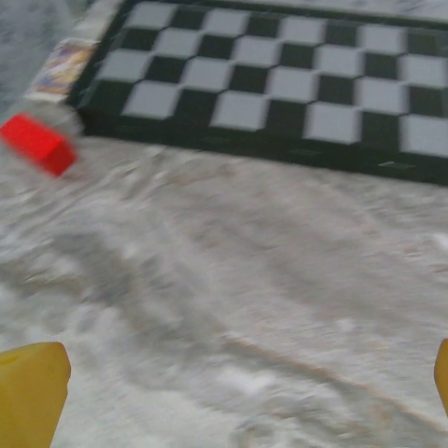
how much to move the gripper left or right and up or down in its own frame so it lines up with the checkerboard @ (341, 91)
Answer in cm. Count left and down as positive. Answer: -8.1, -3.9
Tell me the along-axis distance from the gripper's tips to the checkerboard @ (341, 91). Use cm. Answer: 27.9
